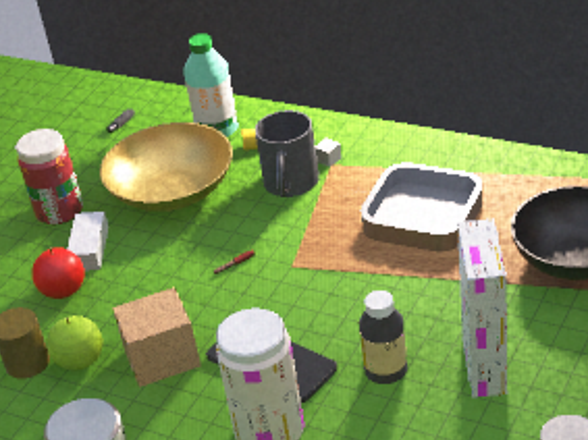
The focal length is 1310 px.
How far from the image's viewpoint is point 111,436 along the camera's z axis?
4.515ft

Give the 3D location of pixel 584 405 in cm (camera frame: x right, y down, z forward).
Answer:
(30.6, 19.6, 137.7)

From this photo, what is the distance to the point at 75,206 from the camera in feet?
5.695

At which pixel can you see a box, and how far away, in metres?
(483, 308), 1.325 metres

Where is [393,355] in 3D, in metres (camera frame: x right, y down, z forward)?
(0.108, 0.147, 1.412)

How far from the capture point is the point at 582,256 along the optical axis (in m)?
1.557

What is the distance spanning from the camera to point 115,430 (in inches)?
54.43

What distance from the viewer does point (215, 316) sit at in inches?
61.36

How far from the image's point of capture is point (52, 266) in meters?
1.582

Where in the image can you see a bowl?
[167,167]

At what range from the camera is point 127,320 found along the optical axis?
1.466m

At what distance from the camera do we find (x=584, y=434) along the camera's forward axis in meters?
1.305
